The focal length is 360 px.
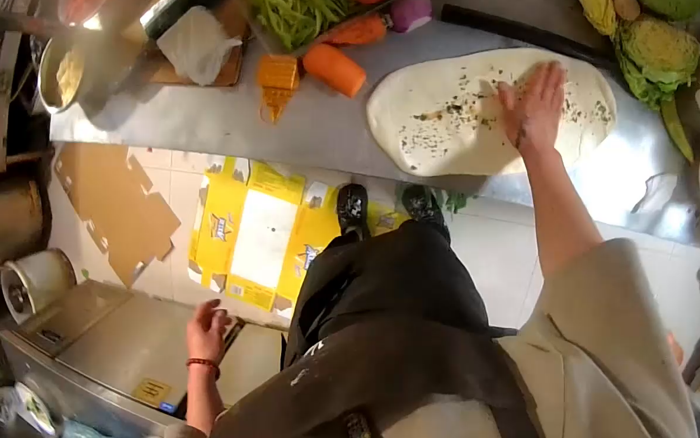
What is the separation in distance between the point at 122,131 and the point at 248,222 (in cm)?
94.0

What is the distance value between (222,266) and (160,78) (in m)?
1.200

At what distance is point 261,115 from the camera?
56.8 centimetres

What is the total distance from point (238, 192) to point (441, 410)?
1445 millimetres

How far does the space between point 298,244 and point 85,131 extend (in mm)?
1040

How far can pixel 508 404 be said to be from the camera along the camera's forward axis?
0.182m

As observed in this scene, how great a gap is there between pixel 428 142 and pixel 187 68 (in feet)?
1.319

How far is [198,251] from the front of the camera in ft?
5.371

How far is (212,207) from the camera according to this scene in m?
1.555

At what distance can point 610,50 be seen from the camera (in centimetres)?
46.7

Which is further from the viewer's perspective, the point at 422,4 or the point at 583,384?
the point at 422,4

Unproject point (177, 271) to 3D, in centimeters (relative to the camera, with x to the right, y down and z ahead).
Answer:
(-89.6, 25.5, 170.2)

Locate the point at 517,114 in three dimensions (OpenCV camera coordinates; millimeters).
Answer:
(235, -153, 466)

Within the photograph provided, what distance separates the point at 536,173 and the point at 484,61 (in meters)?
0.201

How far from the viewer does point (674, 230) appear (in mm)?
537

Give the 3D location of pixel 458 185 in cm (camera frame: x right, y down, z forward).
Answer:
(17.3, -5.5, 56.5)

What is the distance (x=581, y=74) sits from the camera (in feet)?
1.575

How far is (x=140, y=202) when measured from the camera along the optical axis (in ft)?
5.253

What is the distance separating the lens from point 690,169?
0.509 meters
